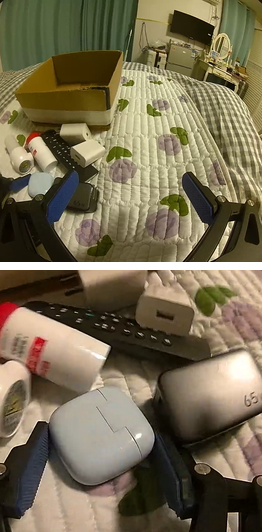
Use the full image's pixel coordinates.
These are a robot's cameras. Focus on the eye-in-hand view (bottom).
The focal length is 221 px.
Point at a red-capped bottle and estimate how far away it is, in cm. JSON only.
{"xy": [45, 350], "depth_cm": 12.4}
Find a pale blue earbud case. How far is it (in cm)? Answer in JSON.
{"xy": [104, 434], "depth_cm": 10.3}
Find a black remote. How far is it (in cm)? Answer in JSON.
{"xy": [126, 336], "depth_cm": 14.7}
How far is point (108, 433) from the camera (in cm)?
10.3
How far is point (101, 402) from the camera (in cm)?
11.4
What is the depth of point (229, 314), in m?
0.162
